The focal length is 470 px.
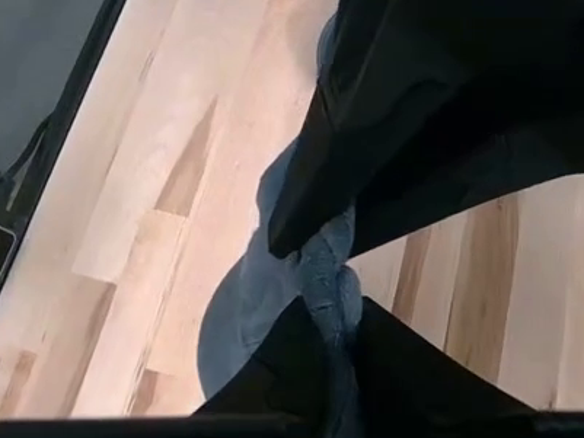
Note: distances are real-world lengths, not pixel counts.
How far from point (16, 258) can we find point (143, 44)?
232mm

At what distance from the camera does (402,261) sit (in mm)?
383

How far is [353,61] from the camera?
3.56 inches

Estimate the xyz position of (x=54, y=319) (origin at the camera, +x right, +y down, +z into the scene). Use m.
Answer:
(-0.194, 0.082, 0.380)

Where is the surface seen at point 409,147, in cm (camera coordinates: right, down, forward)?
(2.3, -1.4, 9.3)

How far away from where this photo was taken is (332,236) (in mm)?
101

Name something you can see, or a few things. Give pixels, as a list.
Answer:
- cap (243, 320)

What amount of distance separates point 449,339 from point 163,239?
0.806 ft

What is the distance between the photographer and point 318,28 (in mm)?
460

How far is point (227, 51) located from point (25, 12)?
60.69 inches

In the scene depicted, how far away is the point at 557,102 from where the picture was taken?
8.3 cm

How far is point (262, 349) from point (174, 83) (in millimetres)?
414

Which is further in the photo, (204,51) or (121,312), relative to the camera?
(204,51)

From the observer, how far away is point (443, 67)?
0.080m

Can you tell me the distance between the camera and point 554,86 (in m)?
0.082

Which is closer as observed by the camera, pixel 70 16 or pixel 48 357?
pixel 48 357

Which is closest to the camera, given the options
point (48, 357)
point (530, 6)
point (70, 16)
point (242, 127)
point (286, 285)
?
point (530, 6)

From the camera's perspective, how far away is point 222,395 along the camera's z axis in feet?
0.202
